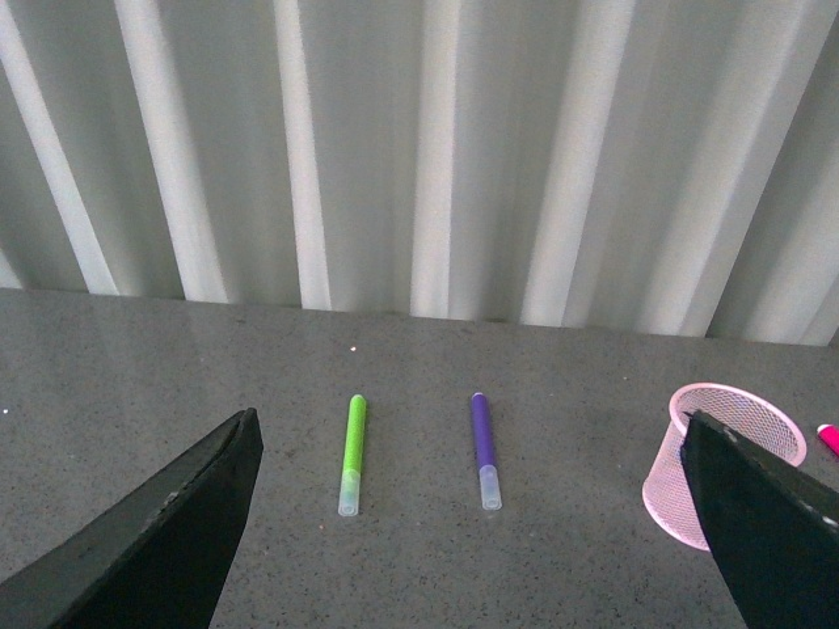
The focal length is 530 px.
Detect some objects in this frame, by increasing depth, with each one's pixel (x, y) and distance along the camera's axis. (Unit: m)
1. green marker: [350, 484]; 0.431 m
2. purple marker: [488, 476]; 0.444 m
3. pink marker: [829, 434]; 0.514 m

